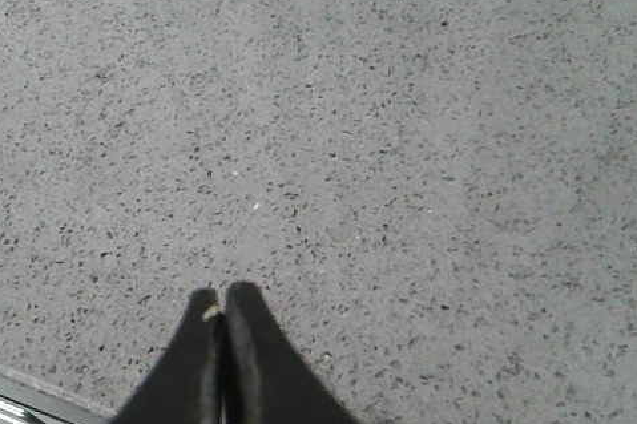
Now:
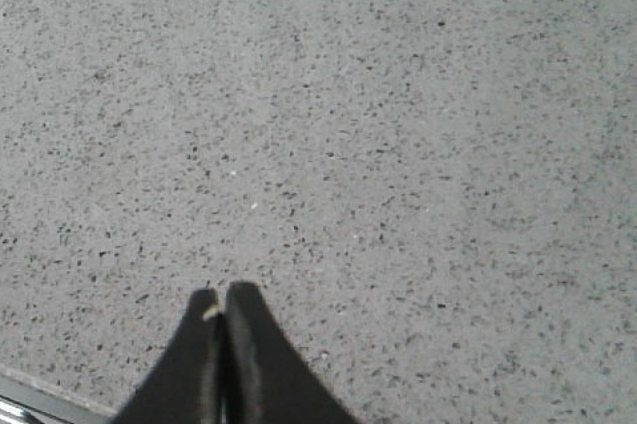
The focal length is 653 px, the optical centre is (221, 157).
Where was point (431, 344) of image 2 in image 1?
[434, 346]
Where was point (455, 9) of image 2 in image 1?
[458, 9]
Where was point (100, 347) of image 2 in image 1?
[102, 348]
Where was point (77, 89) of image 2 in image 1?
[79, 89]
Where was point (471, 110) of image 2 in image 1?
[474, 111]
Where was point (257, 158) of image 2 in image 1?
[259, 159]
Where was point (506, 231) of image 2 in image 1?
[509, 233]
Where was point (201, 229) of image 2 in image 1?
[203, 229]
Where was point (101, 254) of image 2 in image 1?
[103, 255]
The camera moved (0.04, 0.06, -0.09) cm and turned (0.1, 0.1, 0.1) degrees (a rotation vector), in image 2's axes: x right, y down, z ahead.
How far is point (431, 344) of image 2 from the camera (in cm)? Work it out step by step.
Match in image 1: (434, 346)
Lens distortion: small
Without the rotation = (434, 346) rotated by (-0.1, -0.1, -0.1) degrees = (433, 347)
Disparity in y = 347 - 344 = 3 px, too small to triangulate
Depth ≈ 22.5 cm
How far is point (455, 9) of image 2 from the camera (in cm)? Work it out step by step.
Match in image 1: (458, 9)
Lens distortion: small
Without the rotation = (458, 9) rotated by (-0.1, -0.1, -0.1) degrees = (456, 10)
Disparity in x = 456 - 455 = 1 px, too small to triangulate
Depth ≈ 32.0 cm
